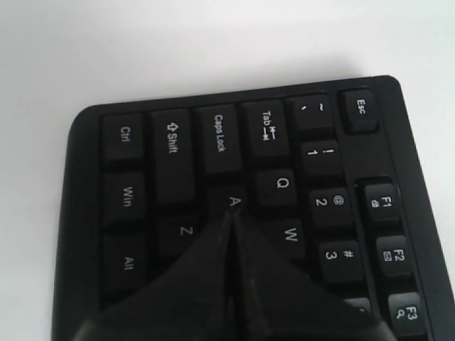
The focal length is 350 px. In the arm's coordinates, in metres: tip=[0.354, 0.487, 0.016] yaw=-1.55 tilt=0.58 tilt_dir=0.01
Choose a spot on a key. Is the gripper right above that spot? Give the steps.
Key: pixel (234, 201)
Spot straight below the gripper: (229, 250)
Error right in the image ~ 0.000 m
Error up in the image ~ 0.019 m
Image right, in the arm's axes = (cos(yaw), sin(yaw)) = (cos(-1.55), sin(-1.55)) = (0.021, -1.000)
Image up, in the arm's axes = (-sin(yaw), cos(yaw)) = (1.000, 0.021)
Move = error right * image right + error up * image up = 0.000 * (0.021, -1.000) + 0.019 * (1.000, 0.021) = (0.019, 0.000) m
New position = tip + move = (0.354, 0.487) + (0.019, 0.000) = (0.373, 0.487) m
Length of the move = sqrt(0.019**2 + 0.000**2) = 0.019 m
Lined up (within 0.02 m)? 0.019 < 0.02, so yes
